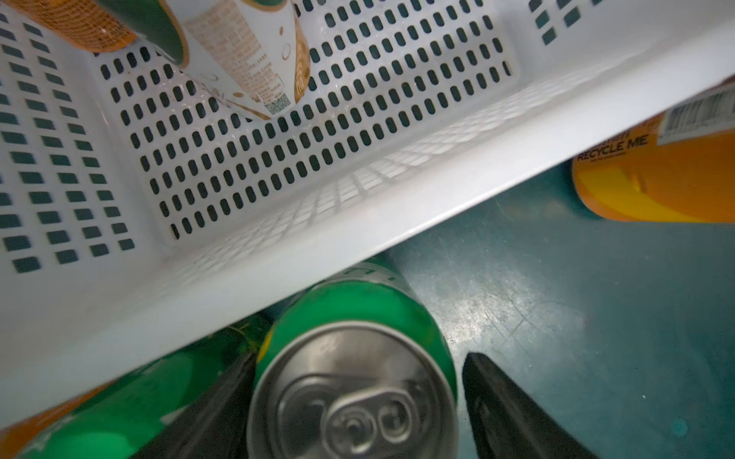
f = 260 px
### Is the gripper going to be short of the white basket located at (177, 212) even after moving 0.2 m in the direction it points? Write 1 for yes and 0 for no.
0

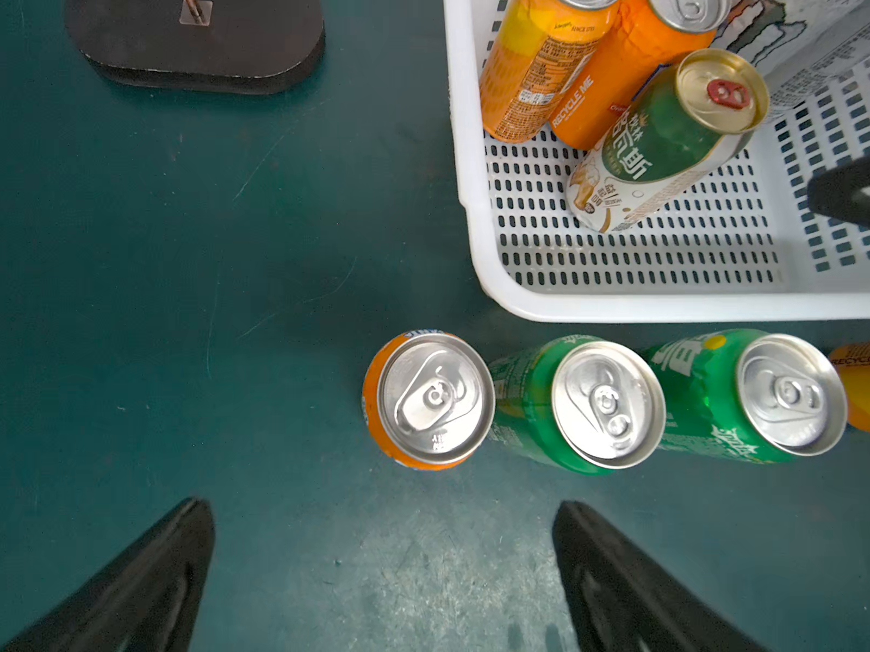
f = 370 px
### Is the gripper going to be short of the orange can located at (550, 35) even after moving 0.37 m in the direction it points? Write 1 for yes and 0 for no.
0

